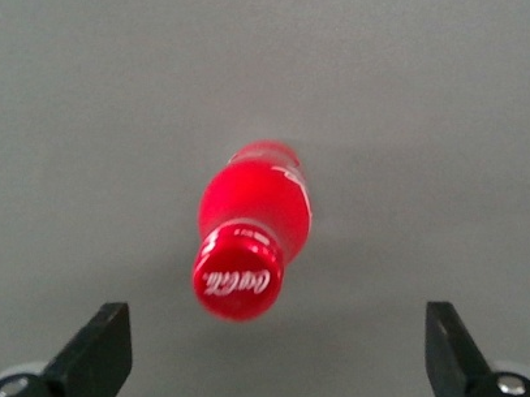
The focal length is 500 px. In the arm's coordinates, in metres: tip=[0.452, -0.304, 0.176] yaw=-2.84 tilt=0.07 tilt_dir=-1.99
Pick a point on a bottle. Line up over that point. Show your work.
Bottle: at (249, 238)
Where the gripper would land: (272, 310)
Offset right in the image ≈ -0.006 m
Offset up in the image ≈ 0.023 m
Image right, in the arm's axes = (cos(yaw), sin(yaw)) = (cos(-2.84), sin(-2.84)) = (-0.955, -0.297)
Image up, in the arm's axes = (-sin(yaw), cos(yaw)) = (0.297, -0.955)
Move = offset right * image right + offset up * image up = -0.006 * (-0.955, -0.297) + 0.023 * (0.297, -0.955) = (0.013, -0.020) m
Goal = tip + move = (0.452, -0.304) + (0.013, -0.020) = (0.465, -0.324) m
Length of the move = sqrt(0.013^2 + (-0.020)^2) = 0.024 m
Already lined up (within 0.02 m)? 0.024 >= 0.02, so no
